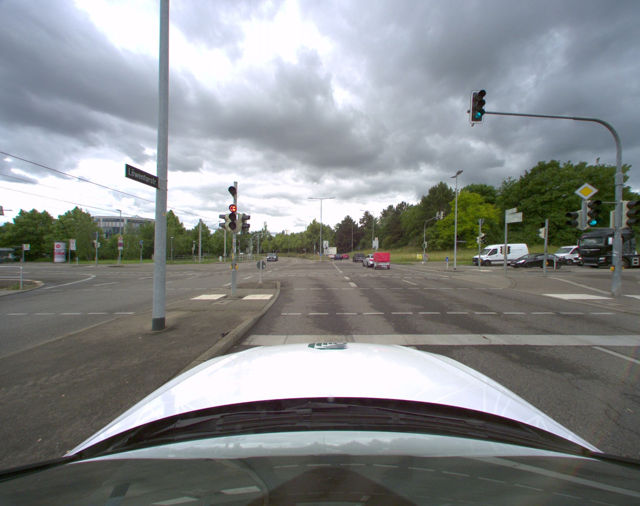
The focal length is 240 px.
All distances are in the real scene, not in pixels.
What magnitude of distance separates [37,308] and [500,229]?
5637cm

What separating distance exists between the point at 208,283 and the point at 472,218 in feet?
155

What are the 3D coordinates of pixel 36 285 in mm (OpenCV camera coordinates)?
(-15023, 1737, 12483)

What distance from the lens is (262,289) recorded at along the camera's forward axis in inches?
382

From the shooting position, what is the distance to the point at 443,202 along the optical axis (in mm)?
55923

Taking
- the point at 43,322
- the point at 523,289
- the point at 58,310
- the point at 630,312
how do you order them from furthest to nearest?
the point at 523,289
the point at 58,310
the point at 630,312
the point at 43,322

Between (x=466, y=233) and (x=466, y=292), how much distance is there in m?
46.6

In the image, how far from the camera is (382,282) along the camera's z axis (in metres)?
12.3

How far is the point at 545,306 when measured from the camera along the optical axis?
6.58m

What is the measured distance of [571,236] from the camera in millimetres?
39986

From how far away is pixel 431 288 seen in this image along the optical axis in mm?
10098

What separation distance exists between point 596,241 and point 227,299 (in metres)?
33.3

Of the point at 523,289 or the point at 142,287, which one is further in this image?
the point at 142,287

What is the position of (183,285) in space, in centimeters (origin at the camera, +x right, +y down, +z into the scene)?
(-680, 162, 1159)

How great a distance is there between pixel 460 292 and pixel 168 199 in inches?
372

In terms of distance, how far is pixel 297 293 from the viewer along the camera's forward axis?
9047 millimetres

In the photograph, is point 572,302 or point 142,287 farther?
point 142,287

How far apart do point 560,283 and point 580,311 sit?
6808 millimetres

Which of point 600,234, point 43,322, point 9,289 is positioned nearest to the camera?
point 43,322

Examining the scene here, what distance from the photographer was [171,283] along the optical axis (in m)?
12.8

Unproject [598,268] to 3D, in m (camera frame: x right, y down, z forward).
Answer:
(23.27, 1.46, 20.32)

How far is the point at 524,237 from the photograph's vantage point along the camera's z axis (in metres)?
43.1
